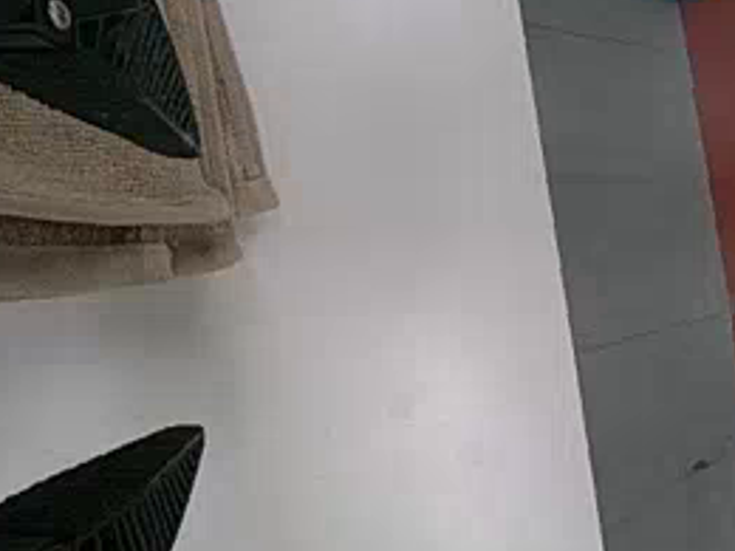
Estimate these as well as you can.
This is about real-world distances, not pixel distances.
Determine the distance from the spot at pixel (69, 425) to the spot at pixel (518, 399). Reply in plain English.
I get 208 millimeters.

Looking at this photo, what's the depth of the spot at pixel (671, 9)? Reply in plain English.
That's 1838 millimeters.

farther from camera: the spot at pixel (518, 399) than the spot at pixel (620, 52)?
no

Estimate depth: the spot at pixel (368, 515). Reply in plain English.
The spot at pixel (368, 515) sits about 274 millimeters away.

Let me know the depth of the spot at pixel (595, 360). Reply in plain English.
Close to 1483 millimeters.

From the viewpoint of this shot, is the spot at pixel (69, 425) under 100 millimeters away?
no

